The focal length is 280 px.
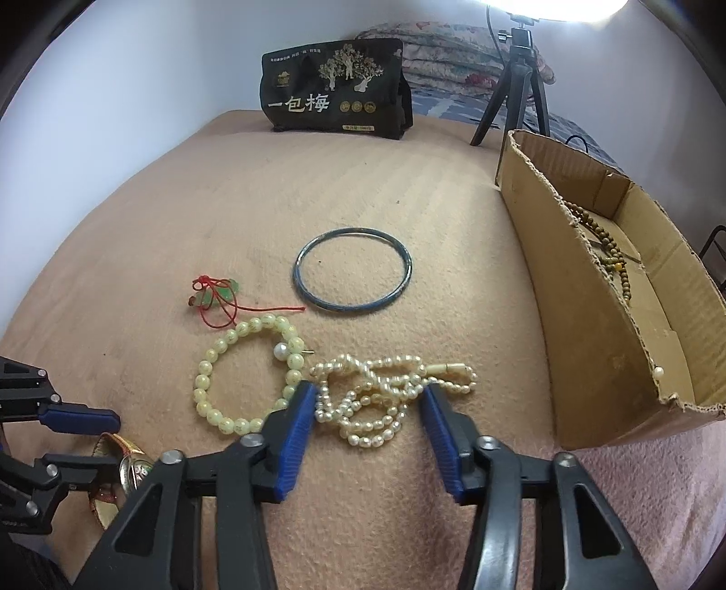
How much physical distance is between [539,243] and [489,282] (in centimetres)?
3.9

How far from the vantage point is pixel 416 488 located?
0.093 meters

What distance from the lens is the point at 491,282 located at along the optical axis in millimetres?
155

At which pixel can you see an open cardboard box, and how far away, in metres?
(590, 341), 0.081 metres

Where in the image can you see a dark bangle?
[353, 270]

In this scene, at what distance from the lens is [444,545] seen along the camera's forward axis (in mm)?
77

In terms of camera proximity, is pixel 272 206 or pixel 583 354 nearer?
pixel 583 354

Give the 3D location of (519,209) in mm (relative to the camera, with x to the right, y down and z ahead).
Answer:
(111, -76, 168)

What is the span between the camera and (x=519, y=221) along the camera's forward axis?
172 mm

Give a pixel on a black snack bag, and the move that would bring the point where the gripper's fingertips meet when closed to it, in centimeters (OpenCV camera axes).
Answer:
(336,90), offset (-4.1, -34.8, 16.3)

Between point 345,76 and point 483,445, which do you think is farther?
point 345,76

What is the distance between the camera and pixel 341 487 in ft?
0.310

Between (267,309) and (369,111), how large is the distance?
0.312 m

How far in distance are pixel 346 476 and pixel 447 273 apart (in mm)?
122

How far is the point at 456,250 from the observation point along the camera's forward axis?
17.2 centimetres

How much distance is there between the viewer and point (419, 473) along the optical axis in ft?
0.318

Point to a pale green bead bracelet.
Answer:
[199,392]

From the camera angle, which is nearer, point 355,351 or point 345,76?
point 355,351

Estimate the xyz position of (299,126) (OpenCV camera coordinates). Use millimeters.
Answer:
(-101, -291, 351)

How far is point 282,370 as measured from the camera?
12.6 centimetres

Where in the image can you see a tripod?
[517, 81]

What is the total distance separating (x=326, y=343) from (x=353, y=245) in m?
0.073
